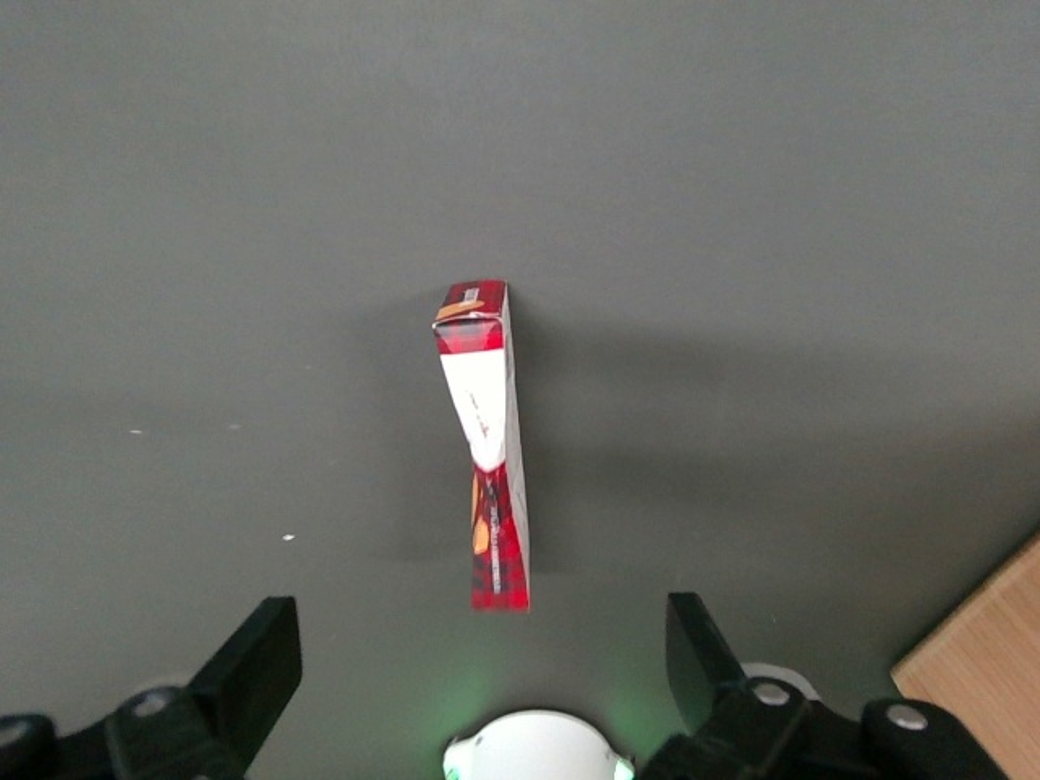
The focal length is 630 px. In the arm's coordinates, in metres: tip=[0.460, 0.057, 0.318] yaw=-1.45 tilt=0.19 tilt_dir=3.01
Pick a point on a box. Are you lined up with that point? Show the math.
Box: pixel (472, 325)
Going straight down, the gripper lands at: (525, 320)
Offset right in the image ≈ -0.028 m
Offset up in the image ≈ 0.020 m
Image right, in the arm's axes = (cos(yaw), sin(yaw)) = (cos(-1.45), sin(-1.45)) = (0.121, -0.993)
Image up, in the arm's axes = (-sin(yaw), cos(yaw)) = (0.993, 0.121)
Move = offset right × image right + offset up × image up = -0.028 × (0.121, -0.993) + 0.020 × (0.993, 0.121) = (0.016, 0.030) m
New position = tip + move = (0.460, 0.057) + (0.016, 0.030) = (0.476, 0.087) m
Length of the move = √(0.016² + 0.030²) = 0.034 m
Lined up (within 0.02 m)? 0.034 ≥ 0.02, so no
